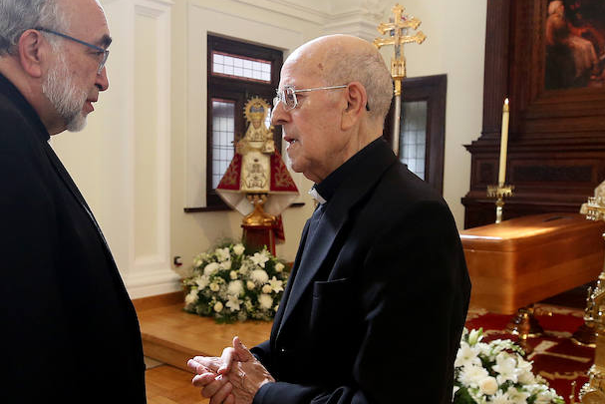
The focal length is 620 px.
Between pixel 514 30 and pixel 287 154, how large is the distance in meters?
7.02

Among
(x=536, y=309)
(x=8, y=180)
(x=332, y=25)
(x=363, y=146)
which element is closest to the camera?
(x=8, y=180)

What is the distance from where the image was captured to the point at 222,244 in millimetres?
7252

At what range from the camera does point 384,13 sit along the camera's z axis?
911cm

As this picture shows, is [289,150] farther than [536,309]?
No

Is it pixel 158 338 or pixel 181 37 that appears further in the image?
pixel 181 37

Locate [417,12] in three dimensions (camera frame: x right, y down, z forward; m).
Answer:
(1.56, -2.66, 8.97)

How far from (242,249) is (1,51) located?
5.53 meters

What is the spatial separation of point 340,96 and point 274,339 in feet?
1.86

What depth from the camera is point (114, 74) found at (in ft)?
19.8

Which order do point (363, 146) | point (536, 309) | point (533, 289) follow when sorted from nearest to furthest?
point (363, 146), point (533, 289), point (536, 309)

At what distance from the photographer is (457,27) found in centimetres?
851

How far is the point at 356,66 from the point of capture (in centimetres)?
137

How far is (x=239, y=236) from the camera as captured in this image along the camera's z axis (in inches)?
304

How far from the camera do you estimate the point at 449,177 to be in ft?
28.4

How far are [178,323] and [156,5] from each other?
3175 mm

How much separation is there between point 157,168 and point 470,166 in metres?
4.12

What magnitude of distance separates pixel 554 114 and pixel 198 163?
4171 millimetres

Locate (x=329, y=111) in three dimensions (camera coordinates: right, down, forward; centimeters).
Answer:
(5, -20, 138)

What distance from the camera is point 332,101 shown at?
1.38 metres

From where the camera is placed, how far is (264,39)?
8043 mm

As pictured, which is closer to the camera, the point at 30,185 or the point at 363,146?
the point at 30,185

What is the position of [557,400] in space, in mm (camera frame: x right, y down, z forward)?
(1321, 1049, 3396)
